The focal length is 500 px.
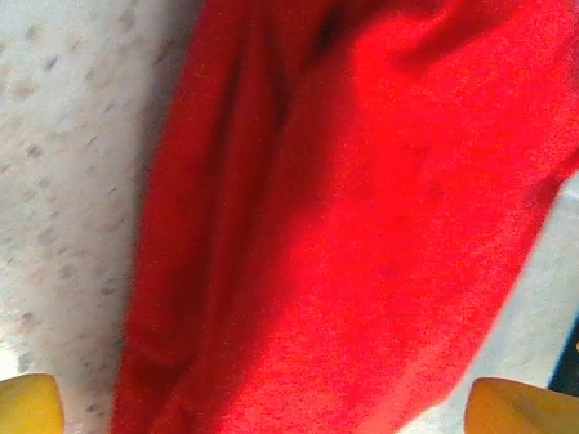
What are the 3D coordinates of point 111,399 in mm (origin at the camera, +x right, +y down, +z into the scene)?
(-53, 54, 144)

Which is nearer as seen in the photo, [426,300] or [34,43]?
[34,43]

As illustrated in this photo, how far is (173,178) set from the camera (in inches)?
4.74

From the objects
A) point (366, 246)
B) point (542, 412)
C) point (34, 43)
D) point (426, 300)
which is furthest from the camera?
point (426, 300)

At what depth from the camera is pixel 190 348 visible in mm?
129

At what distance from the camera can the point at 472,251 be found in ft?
0.562

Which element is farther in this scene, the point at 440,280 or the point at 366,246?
the point at 440,280

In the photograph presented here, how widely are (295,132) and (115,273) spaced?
6.3cm

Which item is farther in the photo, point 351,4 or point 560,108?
point 560,108

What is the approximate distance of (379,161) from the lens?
117 millimetres

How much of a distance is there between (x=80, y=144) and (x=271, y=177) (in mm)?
45

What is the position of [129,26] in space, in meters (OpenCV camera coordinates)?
(-0.036, -0.044, 0.112)

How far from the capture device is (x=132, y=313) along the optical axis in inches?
5.13

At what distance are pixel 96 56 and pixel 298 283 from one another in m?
0.067

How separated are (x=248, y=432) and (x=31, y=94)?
8.8 cm

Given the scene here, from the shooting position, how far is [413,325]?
157mm

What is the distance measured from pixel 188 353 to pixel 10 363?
43mm

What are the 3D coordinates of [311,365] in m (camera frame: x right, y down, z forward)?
(0.005, 0.036, 0.122)

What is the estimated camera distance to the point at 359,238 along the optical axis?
0.394ft

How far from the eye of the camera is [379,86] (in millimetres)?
107

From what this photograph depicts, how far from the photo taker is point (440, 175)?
0.451 feet

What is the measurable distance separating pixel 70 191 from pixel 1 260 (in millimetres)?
22

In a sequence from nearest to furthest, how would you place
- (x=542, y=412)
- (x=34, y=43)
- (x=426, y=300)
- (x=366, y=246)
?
(x=542, y=412) → (x=34, y=43) → (x=366, y=246) → (x=426, y=300)
